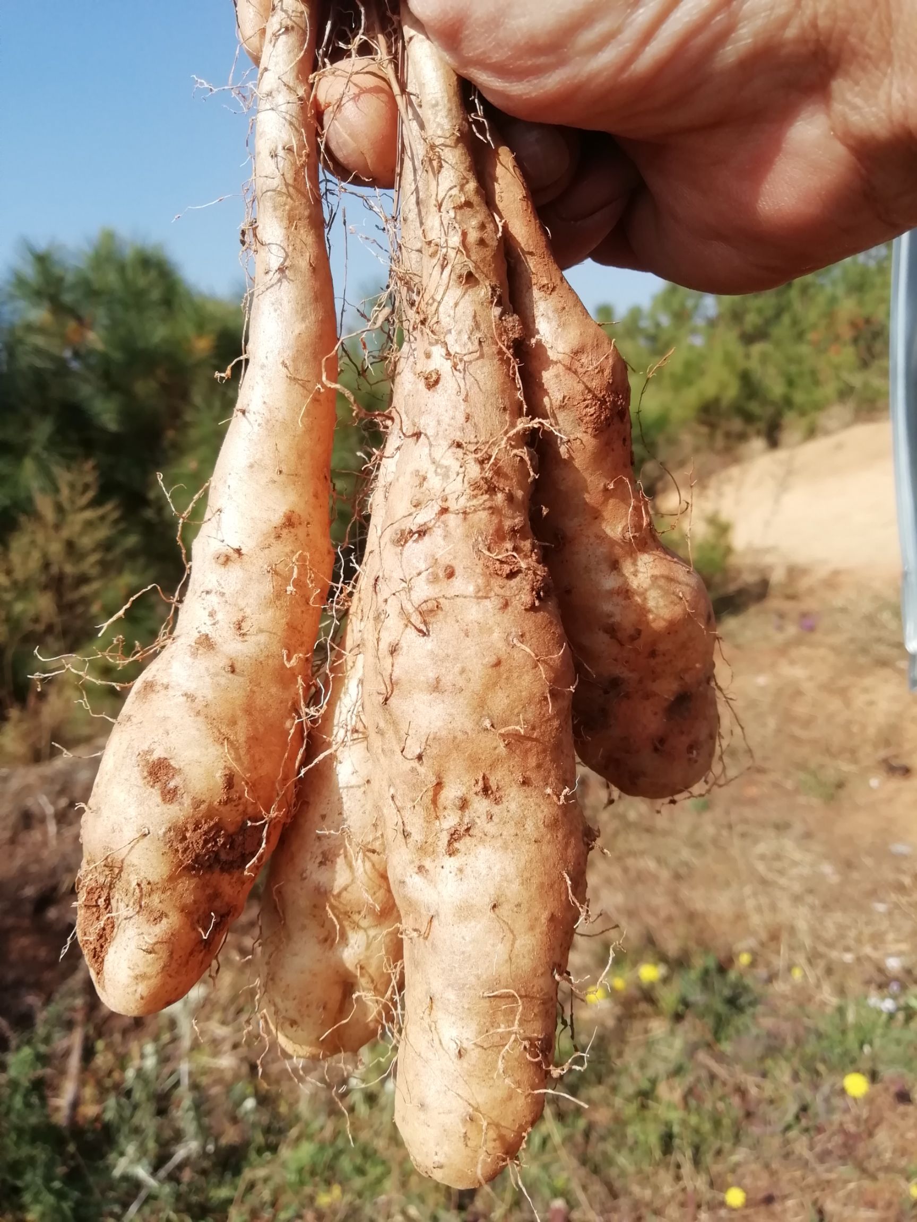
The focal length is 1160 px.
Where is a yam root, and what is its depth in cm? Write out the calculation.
Pixel: (466, 684)
Opposite edges: (406, 17), (483, 1180)
Apparent span = sqrt((483 - 406)**2 + (1180 - 17)**2) = 1166 px
Real span ~ 25.0 cm
Distance = focal length * real span / apparent span = 1160 * 25.0 / 1166 = 24.9 cm
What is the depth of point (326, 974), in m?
0.28
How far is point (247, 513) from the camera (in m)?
0.28
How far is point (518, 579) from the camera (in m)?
0.25
